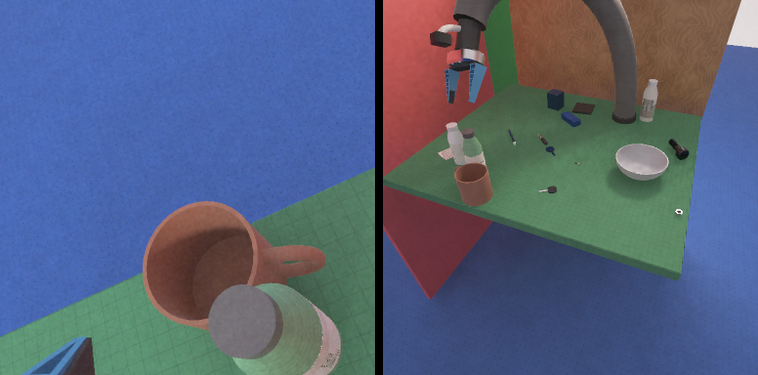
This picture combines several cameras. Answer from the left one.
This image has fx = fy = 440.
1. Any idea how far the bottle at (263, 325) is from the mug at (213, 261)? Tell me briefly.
Around 18.5 cm.
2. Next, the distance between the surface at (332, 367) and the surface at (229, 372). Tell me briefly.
Just about 8.2 cm.
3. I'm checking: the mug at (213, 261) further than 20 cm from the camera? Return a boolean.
True
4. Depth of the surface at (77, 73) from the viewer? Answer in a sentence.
It's 174.2 cm away.
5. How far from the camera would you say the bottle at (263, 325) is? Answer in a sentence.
It's 18.0 cm away.
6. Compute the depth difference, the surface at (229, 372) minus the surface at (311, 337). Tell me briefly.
Close to 12.1 cm.
